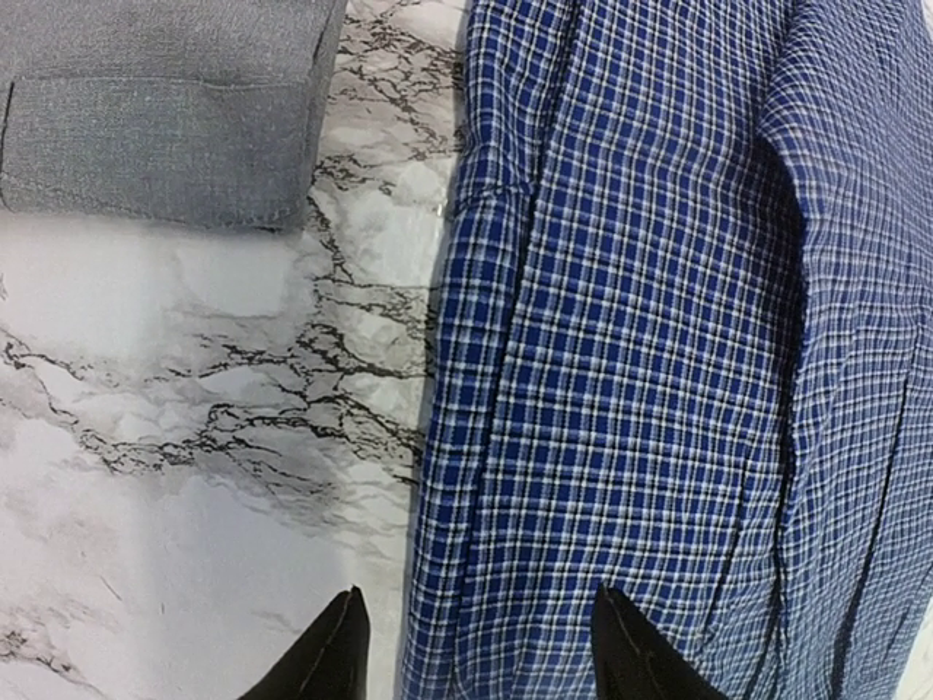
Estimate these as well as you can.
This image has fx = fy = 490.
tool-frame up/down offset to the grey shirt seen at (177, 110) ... Up by 10.1 centimeters.
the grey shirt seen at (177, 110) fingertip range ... 12.4 centimeters.
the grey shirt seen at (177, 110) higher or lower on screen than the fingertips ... Higher.
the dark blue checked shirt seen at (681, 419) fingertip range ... 7.8 centimeters.
